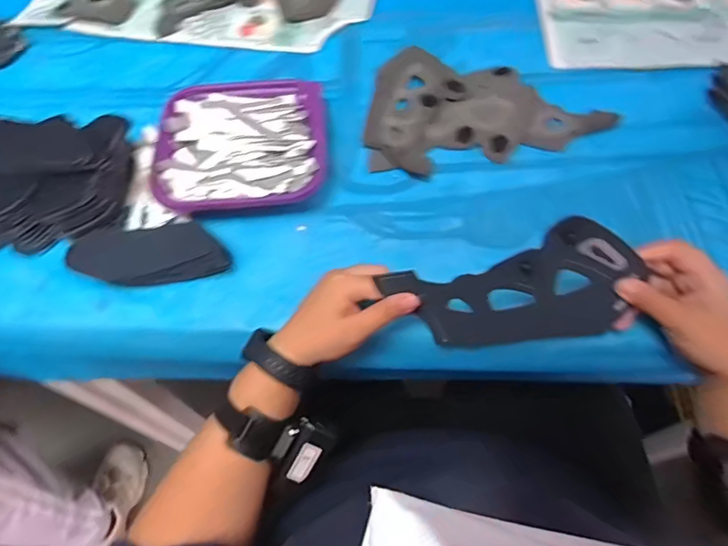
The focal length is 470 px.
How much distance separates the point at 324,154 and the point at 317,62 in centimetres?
21.1

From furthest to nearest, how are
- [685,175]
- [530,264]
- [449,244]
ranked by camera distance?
[685,175] → [449,244] → [530,264]

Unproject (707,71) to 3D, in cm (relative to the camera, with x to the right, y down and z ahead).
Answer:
(40.3, -23.8, 57.3)

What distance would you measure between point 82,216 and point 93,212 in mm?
11

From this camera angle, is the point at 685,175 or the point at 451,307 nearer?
the point at 451,307

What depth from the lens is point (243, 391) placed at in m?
0.382

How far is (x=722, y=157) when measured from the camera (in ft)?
1.808

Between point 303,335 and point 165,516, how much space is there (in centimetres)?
18.1

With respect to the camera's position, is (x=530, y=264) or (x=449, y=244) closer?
(x=530, y=264)

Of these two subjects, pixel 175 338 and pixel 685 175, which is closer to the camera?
pixel 175 338

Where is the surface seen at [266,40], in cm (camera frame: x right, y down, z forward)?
(-13.8, -32.9, 66.5)

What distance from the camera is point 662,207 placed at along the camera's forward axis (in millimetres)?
523

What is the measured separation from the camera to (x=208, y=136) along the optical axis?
0.537m

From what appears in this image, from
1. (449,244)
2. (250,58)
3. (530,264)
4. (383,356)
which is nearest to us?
(530,264)

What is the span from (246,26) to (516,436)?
26.11 inches

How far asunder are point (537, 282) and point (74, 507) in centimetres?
88.8

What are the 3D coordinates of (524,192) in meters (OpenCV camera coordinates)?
(0.176, -0.089, 0.528)

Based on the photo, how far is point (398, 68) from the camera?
62.6 cm

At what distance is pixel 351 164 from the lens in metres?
0.543

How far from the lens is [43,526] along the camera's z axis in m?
0.773

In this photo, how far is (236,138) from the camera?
0.535m

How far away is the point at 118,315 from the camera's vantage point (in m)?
0.456

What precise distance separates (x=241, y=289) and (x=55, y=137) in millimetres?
251
